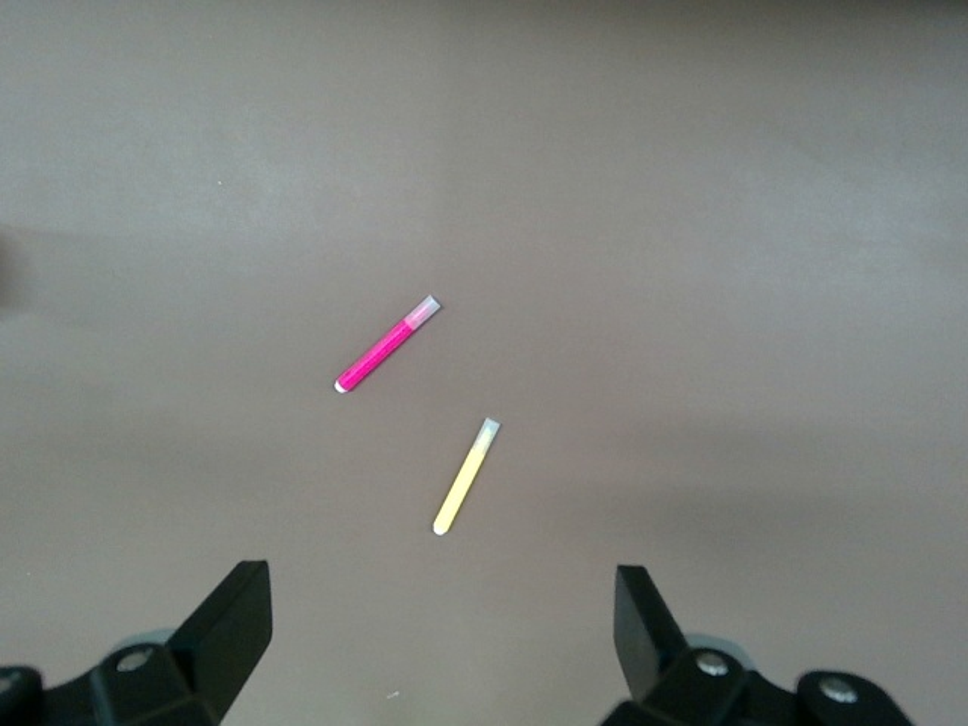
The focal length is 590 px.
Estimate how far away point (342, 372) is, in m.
0.59
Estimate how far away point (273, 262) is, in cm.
58.0
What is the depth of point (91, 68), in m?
0.56
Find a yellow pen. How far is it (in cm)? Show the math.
Location: (465, 477)
Edge pixels: (437, 533), (494, 420)
Size in pixels = sqrt((494 - 437)^2 + (533 - 420)^2) = 127 px
Physical size ≈ 13.3 cm
Depth = focal length * physical size / size in pixels = 590 * 13.3 / 127 = 61.8 cm
